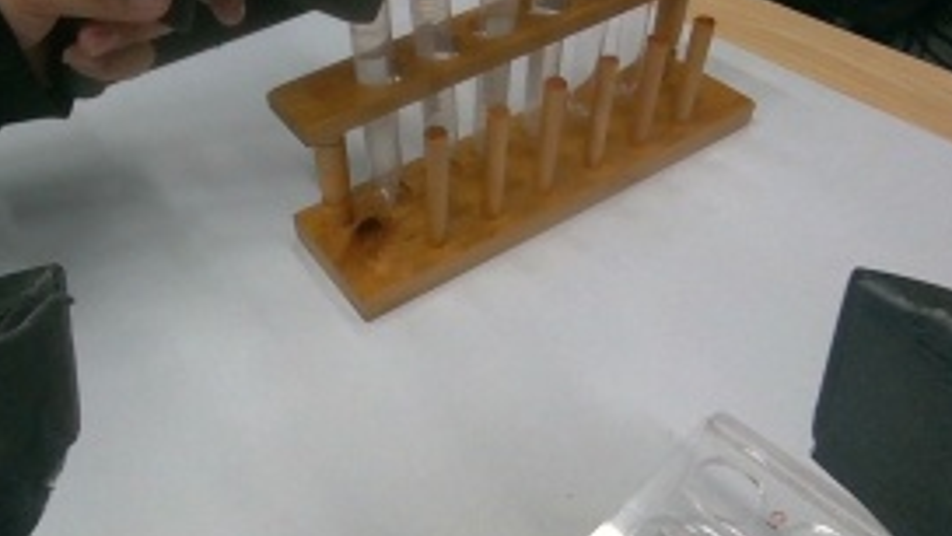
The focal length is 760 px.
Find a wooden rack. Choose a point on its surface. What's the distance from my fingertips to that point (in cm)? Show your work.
Where the fingertips would meet: at (426, 296), depth ~ 11.2 cm
Wooden rack: at (495, 187), depth ~ 33.4 cm
Ahead = object depth - fingertip depth = 33.4 - 11.2 = 22.2 cm
Right of the fingertips ~ 4.8 cm
Down from the fingertips ~ -3.4 cm
Straight-line distance = sqrt(ahead**2 + right**2 + down**2) = sqrt(22.2**2 + 4.8**2 + (-3.4)**2) = 23.0 cm
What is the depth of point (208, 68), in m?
0.499
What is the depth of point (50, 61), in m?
0.312
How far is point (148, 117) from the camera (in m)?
0.463
